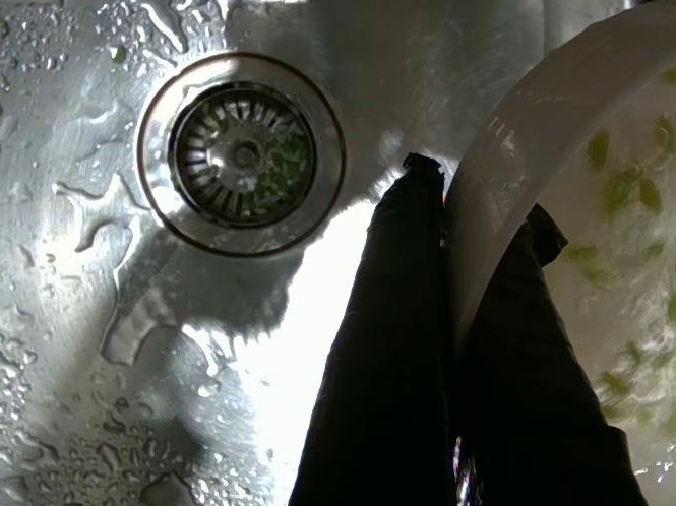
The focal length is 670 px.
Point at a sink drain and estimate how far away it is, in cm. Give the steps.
Pixel: (239, 149)
Edges: (139, 154), (343, 154)
Apparent size = 343 - 139 = 204 px
True size ≈ 12.0 cm
Distance = focal length × true size / apparent size = 670 × 12.0 / 204 = 39.4 cm
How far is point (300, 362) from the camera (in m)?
0.432
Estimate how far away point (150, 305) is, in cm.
41.5
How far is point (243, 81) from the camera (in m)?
0.389
